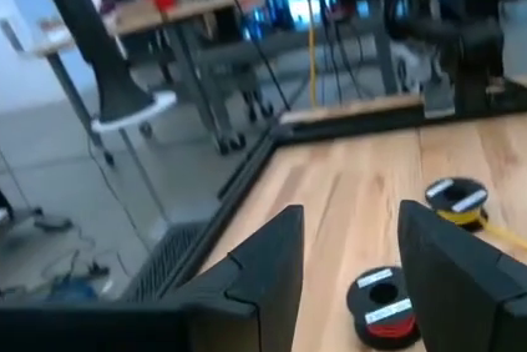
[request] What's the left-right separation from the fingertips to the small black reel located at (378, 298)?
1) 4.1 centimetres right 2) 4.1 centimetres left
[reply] 1
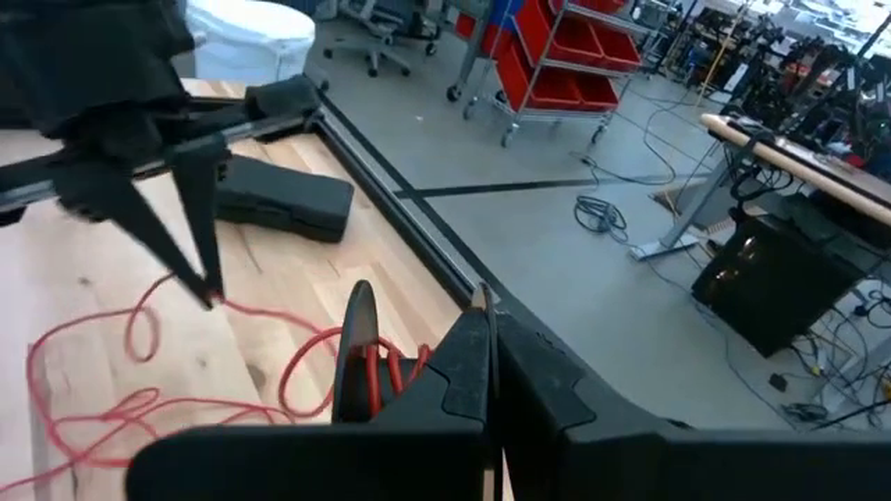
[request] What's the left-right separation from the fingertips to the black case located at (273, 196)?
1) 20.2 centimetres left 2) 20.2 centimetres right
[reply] 1
